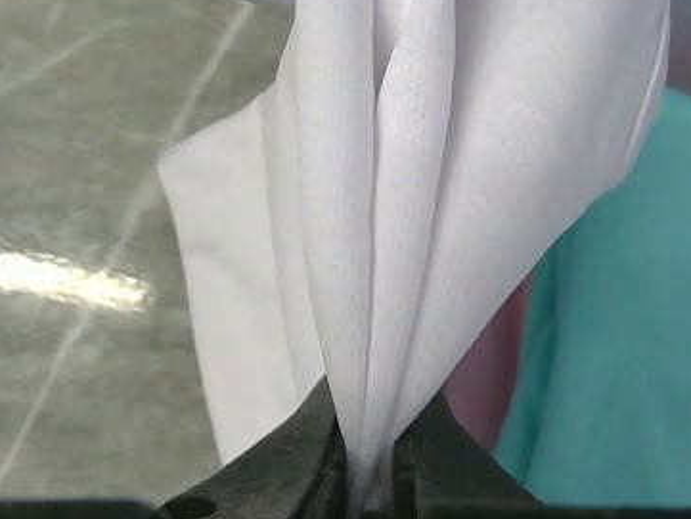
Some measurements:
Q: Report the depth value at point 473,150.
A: approx. 11.7cm
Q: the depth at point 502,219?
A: approx. 11.6cm
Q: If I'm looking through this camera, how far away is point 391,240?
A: approx. 10.7cm
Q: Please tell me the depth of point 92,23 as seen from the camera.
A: approx. 31.4cm
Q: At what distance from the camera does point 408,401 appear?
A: approx. 10.5cm
